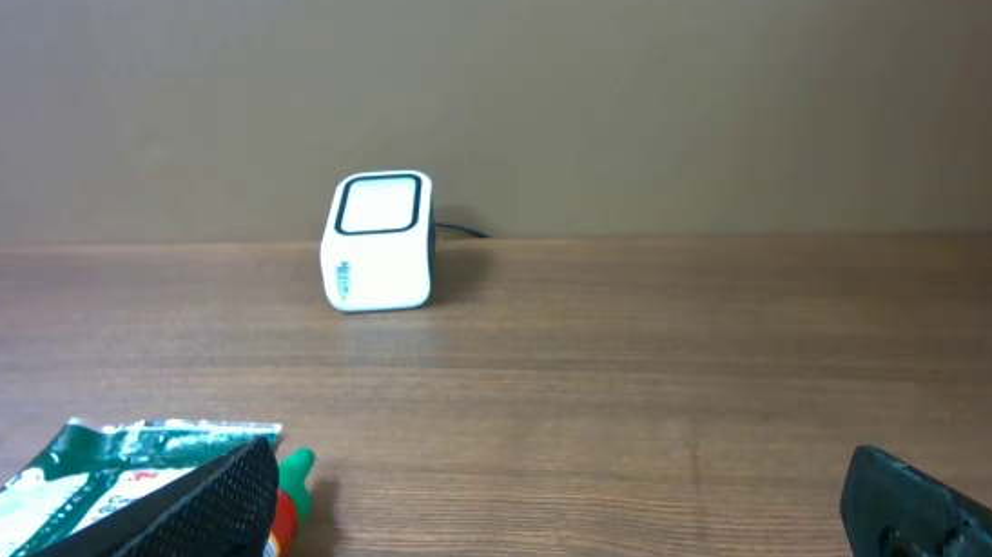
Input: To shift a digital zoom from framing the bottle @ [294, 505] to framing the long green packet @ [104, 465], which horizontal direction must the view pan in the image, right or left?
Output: Left.
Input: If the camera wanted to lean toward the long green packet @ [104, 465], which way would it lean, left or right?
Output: Left.
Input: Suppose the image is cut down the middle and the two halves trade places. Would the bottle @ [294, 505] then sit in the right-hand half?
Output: Yes.
